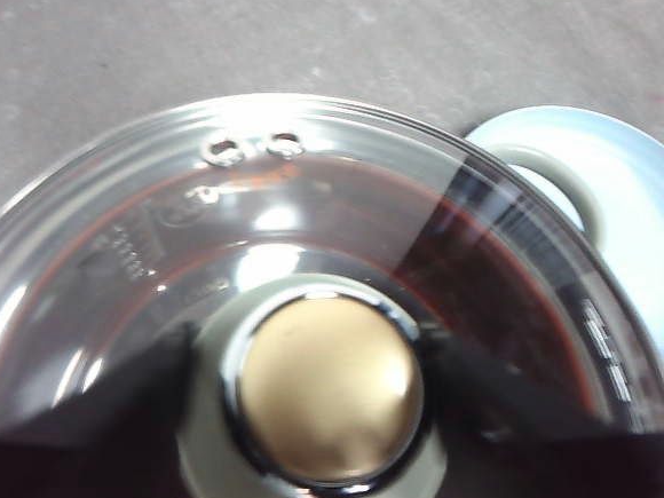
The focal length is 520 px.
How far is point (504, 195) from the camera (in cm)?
20.8
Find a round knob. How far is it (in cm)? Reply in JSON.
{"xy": [332, 380], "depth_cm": 11.1}
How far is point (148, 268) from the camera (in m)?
0.23
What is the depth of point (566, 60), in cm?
43.3
